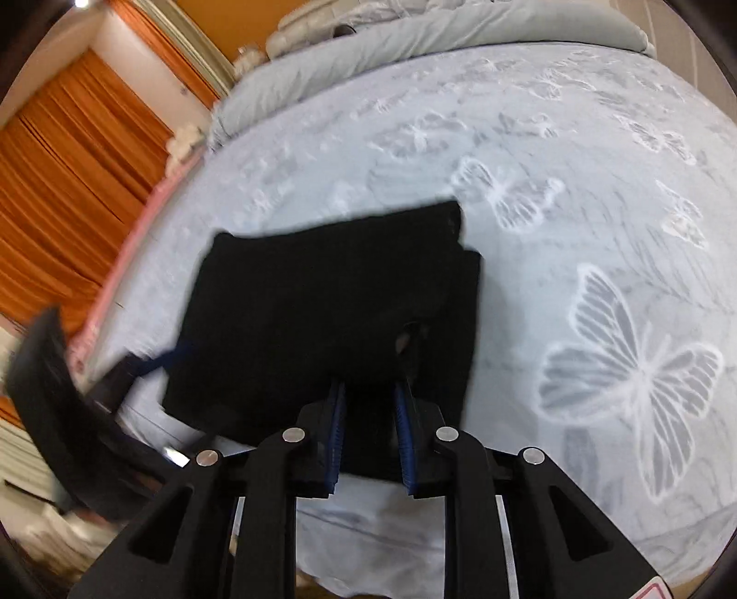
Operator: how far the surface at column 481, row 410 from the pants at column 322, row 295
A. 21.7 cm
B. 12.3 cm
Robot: B. 12.3 cm
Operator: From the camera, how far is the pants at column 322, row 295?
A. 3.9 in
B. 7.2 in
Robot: B. 7.2 in
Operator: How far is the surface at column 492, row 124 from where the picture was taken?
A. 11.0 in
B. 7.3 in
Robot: A. 11.0 in
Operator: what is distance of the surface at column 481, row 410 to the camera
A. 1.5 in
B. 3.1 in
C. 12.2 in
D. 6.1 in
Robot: D. 6.1 in
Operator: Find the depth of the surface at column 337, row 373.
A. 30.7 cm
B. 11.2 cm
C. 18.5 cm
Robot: B. 11.2 cm
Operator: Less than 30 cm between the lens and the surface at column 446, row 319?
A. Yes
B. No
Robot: A. Yes
